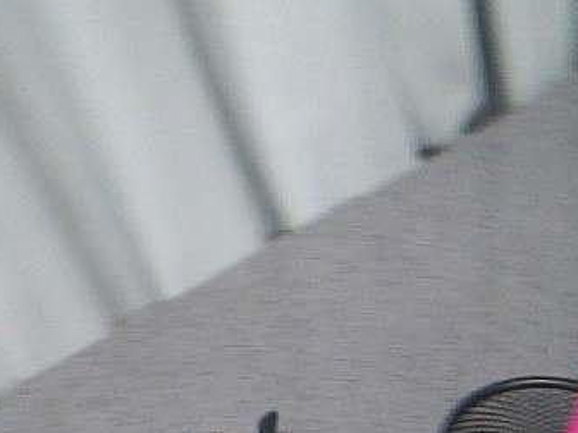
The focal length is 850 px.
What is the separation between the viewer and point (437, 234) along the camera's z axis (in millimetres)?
621

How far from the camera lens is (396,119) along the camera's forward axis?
653 mm

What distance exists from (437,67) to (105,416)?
38.7cm

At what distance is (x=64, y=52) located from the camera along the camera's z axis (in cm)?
48.7

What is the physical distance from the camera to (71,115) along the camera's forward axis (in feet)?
1.693

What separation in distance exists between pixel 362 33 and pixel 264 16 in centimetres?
7.7

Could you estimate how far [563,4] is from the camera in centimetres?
74.0

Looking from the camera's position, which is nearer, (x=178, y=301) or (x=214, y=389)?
(x=214, y=389)

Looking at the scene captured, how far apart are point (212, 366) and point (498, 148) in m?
0.304

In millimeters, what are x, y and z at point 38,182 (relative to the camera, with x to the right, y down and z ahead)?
(-154, -21, 514)

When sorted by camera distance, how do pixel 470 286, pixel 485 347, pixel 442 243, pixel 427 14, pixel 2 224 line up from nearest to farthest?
pixel 2 224
pixel 485 347
pixel 470 286
pixel 442 243
pixel 427 14

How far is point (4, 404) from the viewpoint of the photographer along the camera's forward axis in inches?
21.57

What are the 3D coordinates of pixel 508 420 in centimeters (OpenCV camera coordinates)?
(9.7, 9.1, 38.0)

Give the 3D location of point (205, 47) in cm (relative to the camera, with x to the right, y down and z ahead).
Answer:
(-5.5, -11.2, 56.4)

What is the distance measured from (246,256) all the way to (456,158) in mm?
192

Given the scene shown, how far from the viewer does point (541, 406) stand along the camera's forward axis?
1.237 feet

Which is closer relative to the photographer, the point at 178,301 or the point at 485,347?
the point at 485,347

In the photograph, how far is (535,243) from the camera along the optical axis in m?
0.597

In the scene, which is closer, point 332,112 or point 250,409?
point 250,409

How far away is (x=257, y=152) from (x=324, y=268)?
0.319 ft

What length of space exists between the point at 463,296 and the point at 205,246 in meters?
0.183

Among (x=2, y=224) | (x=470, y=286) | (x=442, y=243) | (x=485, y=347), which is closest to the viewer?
(x=2, y=224)

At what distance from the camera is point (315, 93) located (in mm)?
599
